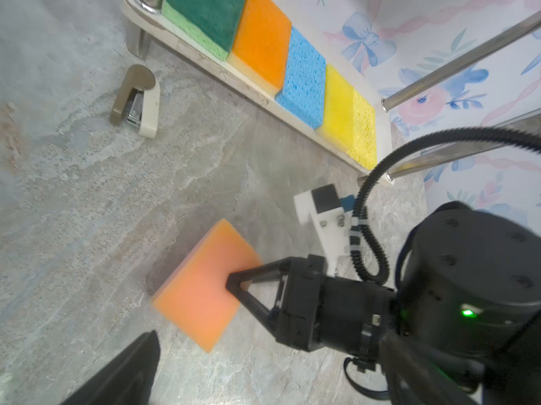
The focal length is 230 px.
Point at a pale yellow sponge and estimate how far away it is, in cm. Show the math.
Position in the image: (362, 152)
Edge pixels: (359, 94), (362, 165)
Span in pixels = sqrt((362 - 359)^2 + (165 - 94)^2) = 71 px
Physical span ≈ 12.5 cm
Distance from the camera = focal length * physical span / span in pixels = 230 * 12.5 / 71 = 40.5 cm
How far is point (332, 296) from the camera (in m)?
0.188
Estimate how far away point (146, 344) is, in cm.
8.5
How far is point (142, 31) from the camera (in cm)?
24.2
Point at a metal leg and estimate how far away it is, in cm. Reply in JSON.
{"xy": [137, 38], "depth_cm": 24.9}
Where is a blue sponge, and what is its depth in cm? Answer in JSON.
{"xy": [300, 96], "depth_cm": 31.3}
